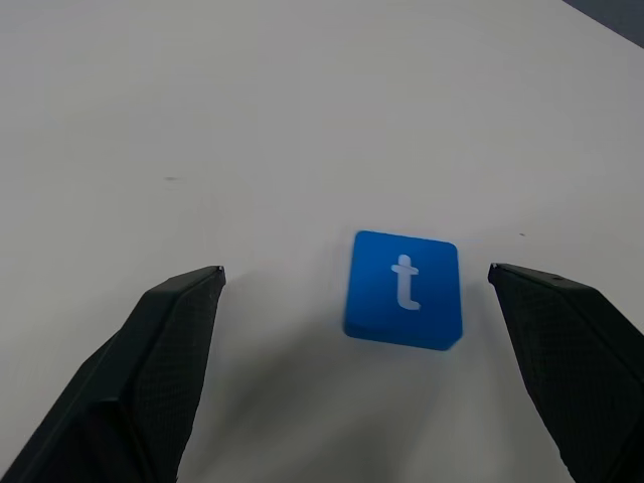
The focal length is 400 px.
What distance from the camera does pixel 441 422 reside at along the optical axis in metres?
0.10

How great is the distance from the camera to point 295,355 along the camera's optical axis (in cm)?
10.2

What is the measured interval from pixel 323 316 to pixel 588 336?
6.2cm

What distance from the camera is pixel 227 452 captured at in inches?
3.43

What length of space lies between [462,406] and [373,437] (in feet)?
0.08

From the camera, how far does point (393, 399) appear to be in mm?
98

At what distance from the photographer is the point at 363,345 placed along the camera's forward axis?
0.346 ft

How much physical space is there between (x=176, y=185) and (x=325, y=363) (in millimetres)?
79

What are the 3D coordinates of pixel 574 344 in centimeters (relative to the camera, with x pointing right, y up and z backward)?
(4.6, -1.8, -7.0)

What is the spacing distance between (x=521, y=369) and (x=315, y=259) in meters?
0.06

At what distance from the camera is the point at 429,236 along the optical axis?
128mm

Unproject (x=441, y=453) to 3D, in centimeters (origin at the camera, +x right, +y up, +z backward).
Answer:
(2.9, -4.9, -9.1)

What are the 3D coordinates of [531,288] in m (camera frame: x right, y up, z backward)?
(0.046, -0.010, -0.085)

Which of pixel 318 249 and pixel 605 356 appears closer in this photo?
pixel 605 356

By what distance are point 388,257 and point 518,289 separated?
35mm

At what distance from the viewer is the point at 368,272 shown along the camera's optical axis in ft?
0.36

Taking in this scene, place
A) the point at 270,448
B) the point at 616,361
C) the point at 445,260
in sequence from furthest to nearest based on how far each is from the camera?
1. the point at 445,260
2. the point at 270,448
3. the point at 616,361

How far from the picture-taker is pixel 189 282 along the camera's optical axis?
3.29 inches

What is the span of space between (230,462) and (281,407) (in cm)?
1.6

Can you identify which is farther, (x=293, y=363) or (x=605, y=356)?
(x=293, y=363)

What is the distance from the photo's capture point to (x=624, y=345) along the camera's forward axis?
6.2cm

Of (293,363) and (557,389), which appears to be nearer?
(557,389)

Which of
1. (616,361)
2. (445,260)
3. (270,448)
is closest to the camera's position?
(616,361)
